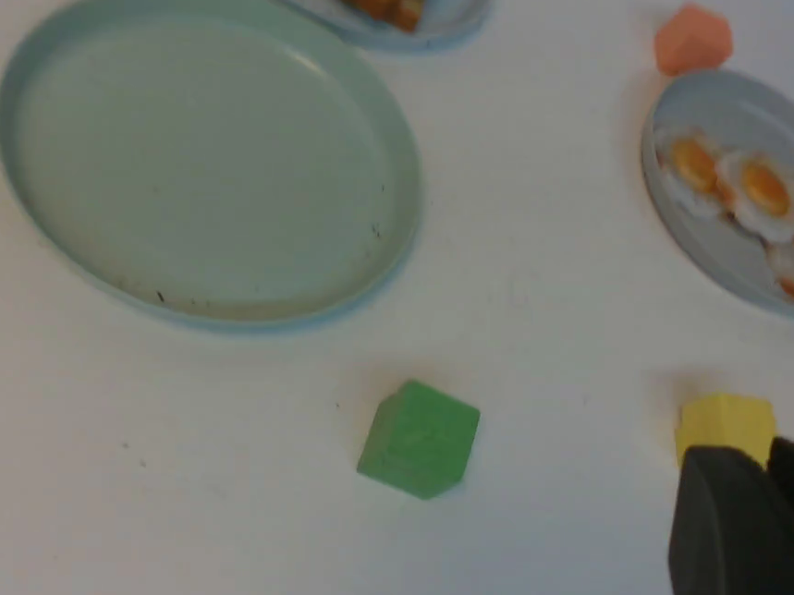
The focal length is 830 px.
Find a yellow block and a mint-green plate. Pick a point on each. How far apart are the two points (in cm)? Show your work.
Yellow block: at (726, 421), depth ≈ 40.1 cm
Mint-green plate: at (204, 158), depth ≈ 37.9 cm
Difference across the image ≈ 27.3 cm
Depth difference = 40.1 − 37.9 = 2.2 cm
Straight-line distance = √(difference across the image² + depth difference²) = √(27.3² + 2.2²) = 27.4 cm
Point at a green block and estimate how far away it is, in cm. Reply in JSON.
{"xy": [417, 438], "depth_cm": 32.2}
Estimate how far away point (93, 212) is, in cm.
34.4
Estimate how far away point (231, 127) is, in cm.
39.3
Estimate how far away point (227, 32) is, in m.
0.417
